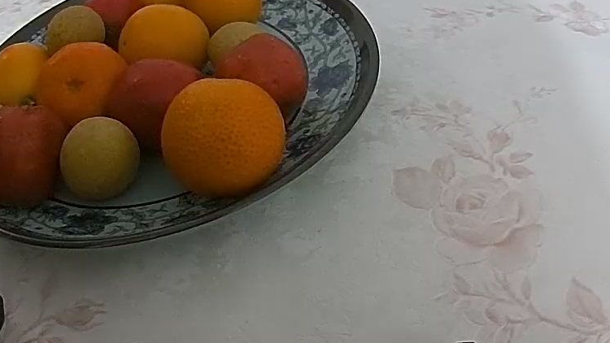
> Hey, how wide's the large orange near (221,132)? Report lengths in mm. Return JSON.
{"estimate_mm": 35}
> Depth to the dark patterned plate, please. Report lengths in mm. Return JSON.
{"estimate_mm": 207}
